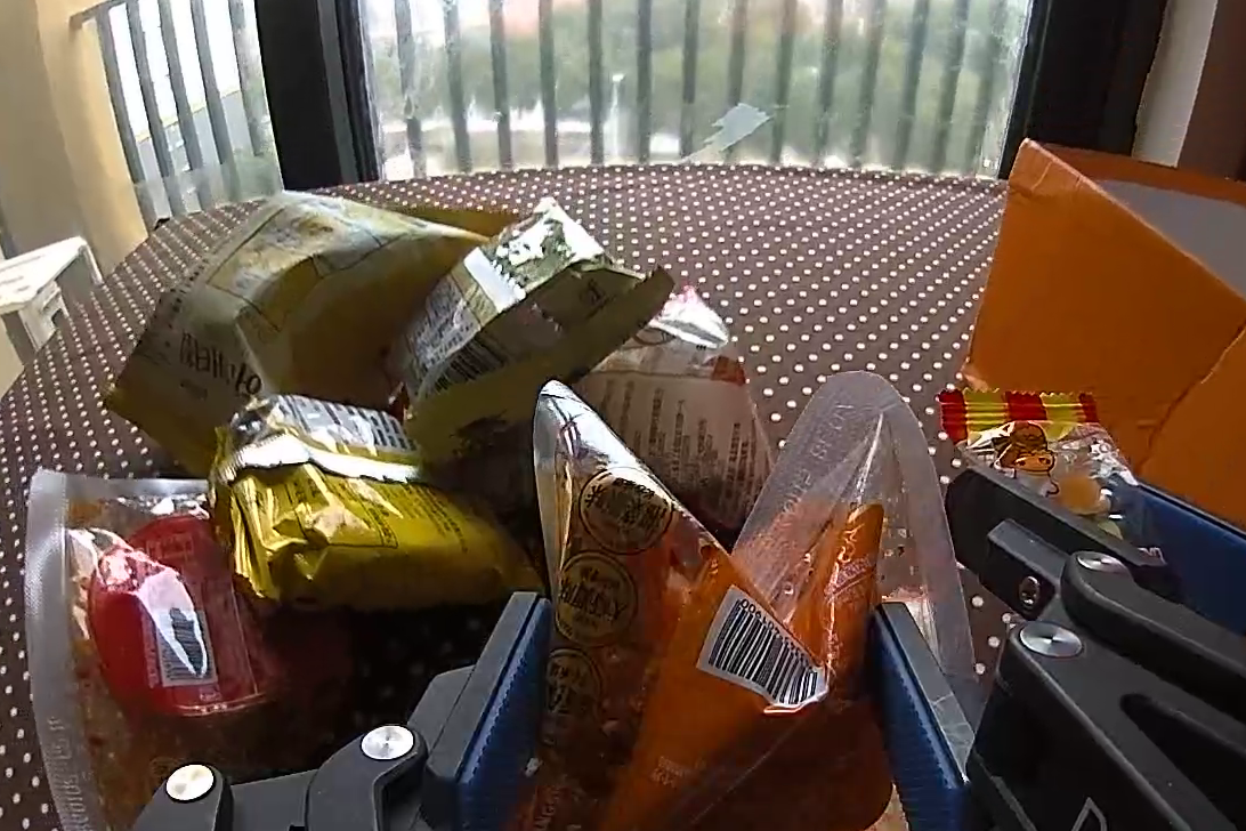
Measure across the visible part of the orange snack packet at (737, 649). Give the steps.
Physical size ≈ 4.9 cm
Opposite edges: (555, 636), (861, 659)
Size in the image = √((861 − 555)² + (659 − 636)²) = 307 px
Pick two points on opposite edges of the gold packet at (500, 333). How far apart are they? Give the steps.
Physical size ≈ 8.4 cm
Opposite edges: (403, 413), (603, 250)
Size in the image = √((603 − 403)² + (413 − 250)²) = 258 px
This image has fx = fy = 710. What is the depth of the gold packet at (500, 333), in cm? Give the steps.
Depth = focal length × physical size / size in the image = 710 × 8.4 / 258 = 23.1 cm
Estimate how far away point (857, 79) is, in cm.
67.5
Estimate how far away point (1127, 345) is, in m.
0.203
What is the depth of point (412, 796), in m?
0.068
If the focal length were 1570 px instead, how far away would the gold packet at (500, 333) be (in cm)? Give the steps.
Depth = focal length × physical size / size in the image = 1570 × 8.4 / 258 = 51.1 cm
